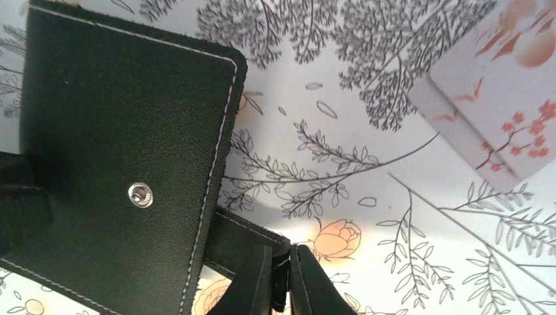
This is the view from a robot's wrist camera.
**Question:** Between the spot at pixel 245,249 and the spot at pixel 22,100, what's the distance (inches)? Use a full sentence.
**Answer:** The spot at pixel 22,100 lies at a distance from the spot at pixel 245,249 of about 3.7 in.

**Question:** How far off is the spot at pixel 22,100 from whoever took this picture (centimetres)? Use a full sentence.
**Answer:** Relative to the camera, the spot at pixel 22,100 sits at a depth of 9.7 cm.

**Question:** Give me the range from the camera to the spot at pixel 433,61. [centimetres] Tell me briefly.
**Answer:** The spot at pixel 433,61 sits 9.7 cm from the camera.

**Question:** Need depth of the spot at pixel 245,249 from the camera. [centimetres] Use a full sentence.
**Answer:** Along the camera's viewing axis, the spot at pixel 245,249 is 10.2 cm out.

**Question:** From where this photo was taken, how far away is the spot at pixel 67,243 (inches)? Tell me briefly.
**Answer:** The spot at pixel 67,243 sits 4.1 in from the camera.

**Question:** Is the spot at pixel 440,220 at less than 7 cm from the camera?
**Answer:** No

